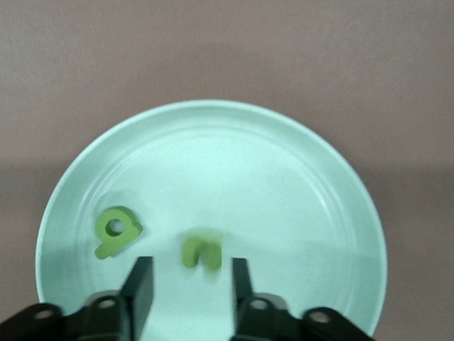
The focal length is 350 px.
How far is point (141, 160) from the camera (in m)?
0.204
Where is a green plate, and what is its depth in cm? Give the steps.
Pixel: (237, 170)
Opposite edges: (39, 233), (382, 233)
Apparent span = 382 - 39 = 343 px
Actual span ~ 18.9 cm
Depth = focal length * actual span / apparent span = 350 * 18.9 / 343 = 19.3 cm
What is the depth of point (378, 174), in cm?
21.0
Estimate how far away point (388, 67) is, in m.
0.202
